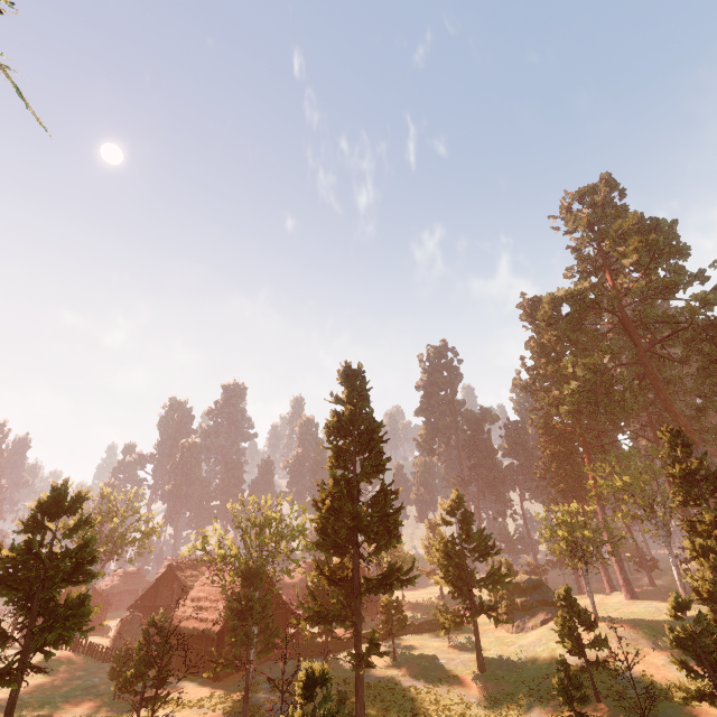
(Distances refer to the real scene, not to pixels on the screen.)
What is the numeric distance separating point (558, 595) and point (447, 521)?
1029cm

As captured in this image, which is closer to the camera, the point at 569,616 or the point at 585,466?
the point at 569,616

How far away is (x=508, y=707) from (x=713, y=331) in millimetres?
44849

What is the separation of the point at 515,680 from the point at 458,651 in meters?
8.12

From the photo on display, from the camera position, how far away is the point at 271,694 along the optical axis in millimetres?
26469

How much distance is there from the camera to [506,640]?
3594 cm

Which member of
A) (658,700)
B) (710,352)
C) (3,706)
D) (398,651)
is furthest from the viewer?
(710,352)

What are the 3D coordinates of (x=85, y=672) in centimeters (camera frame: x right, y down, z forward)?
(-2523, 2906, 3316)

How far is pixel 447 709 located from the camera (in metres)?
25.0

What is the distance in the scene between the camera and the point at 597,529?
118ft

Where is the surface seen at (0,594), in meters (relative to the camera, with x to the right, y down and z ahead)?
(-15.76, 10.38, 15.78)

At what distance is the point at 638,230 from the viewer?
4794cm

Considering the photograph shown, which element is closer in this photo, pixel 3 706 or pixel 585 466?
pixel 3 706

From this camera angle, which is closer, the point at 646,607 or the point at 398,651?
the point at 398,651

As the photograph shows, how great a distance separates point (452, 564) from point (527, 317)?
39.1 m

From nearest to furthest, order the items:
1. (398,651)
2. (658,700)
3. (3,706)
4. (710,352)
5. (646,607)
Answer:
(658,700), (3,706), (398,651), (646,607), (710,352)

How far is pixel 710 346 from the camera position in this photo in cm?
4116

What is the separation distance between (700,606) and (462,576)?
984 inches

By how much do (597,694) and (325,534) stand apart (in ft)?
64.2

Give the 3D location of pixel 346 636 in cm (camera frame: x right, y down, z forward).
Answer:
(-118, 2803, 3609)

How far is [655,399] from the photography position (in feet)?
158

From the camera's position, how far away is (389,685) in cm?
2797

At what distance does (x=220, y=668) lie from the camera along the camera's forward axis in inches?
924
